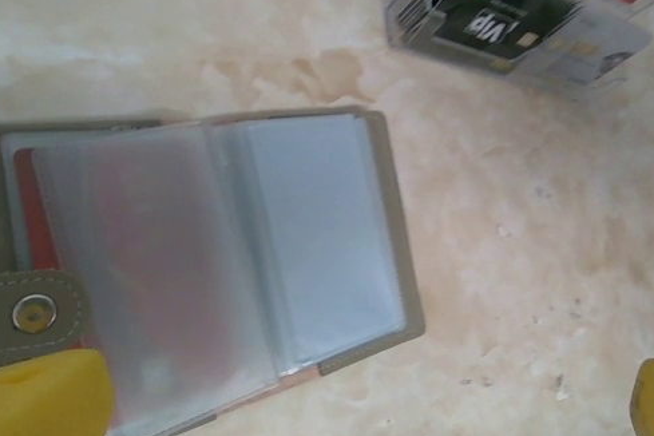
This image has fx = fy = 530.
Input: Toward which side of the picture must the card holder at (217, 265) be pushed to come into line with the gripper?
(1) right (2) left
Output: 1
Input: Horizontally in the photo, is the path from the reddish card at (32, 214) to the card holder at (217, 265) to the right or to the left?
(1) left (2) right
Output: 2
